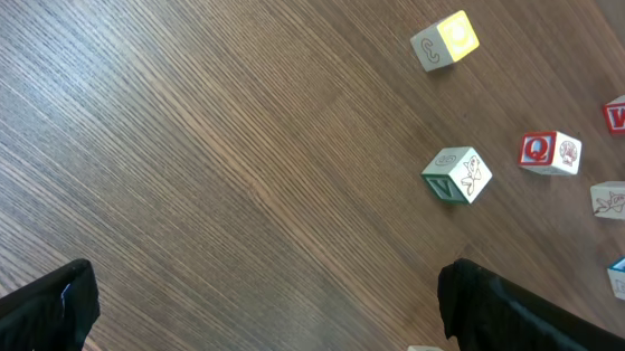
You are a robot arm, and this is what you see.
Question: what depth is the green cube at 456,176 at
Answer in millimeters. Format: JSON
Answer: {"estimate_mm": 257}

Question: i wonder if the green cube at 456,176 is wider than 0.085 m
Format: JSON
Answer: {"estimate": false}

